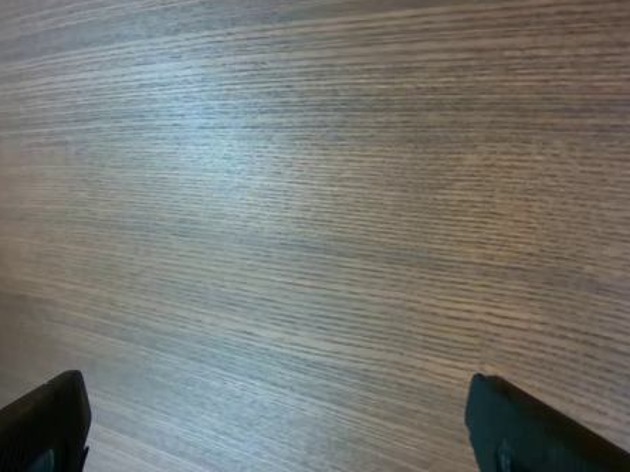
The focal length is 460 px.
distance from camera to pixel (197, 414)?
252 millimetres
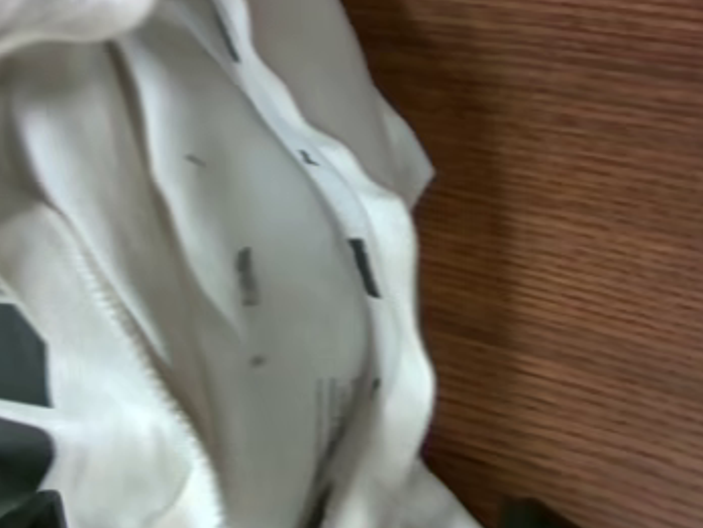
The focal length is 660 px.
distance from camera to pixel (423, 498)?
150 millimetres
